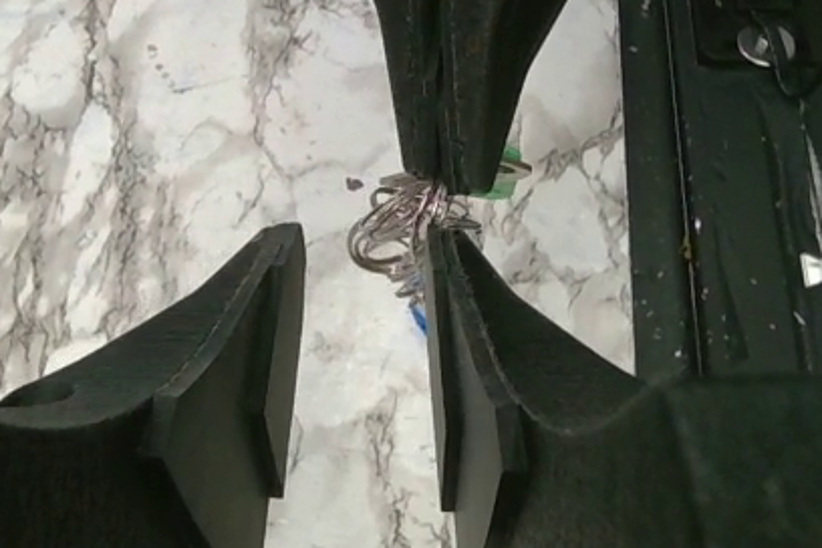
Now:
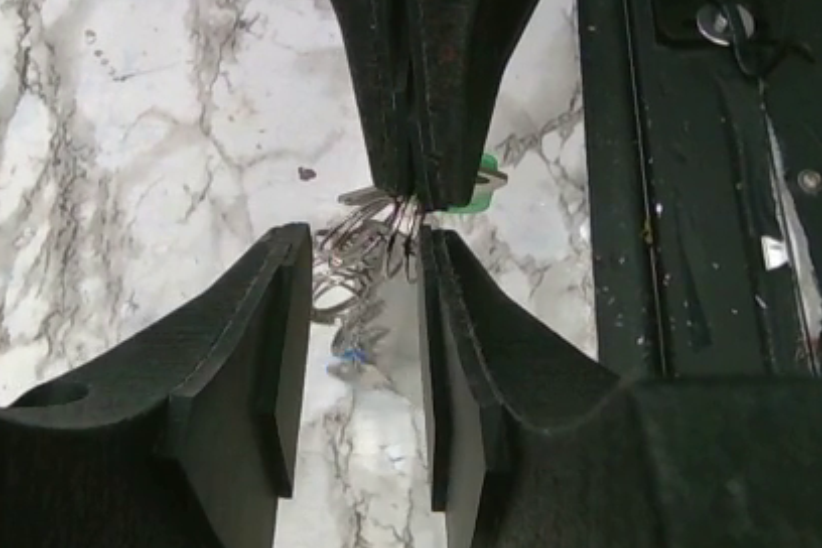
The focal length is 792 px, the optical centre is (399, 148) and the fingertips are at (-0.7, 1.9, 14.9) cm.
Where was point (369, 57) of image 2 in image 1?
[404, 46]
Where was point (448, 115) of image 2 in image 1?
[473, 104]
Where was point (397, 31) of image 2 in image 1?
[431, 24]
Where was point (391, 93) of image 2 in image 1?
[422, 81]
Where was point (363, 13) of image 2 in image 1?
[400, 5]
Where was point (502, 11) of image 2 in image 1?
[528, 11]
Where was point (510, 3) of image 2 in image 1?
[536, 4]
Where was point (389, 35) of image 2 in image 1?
[423, 27]
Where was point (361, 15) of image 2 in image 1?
[398, 7]
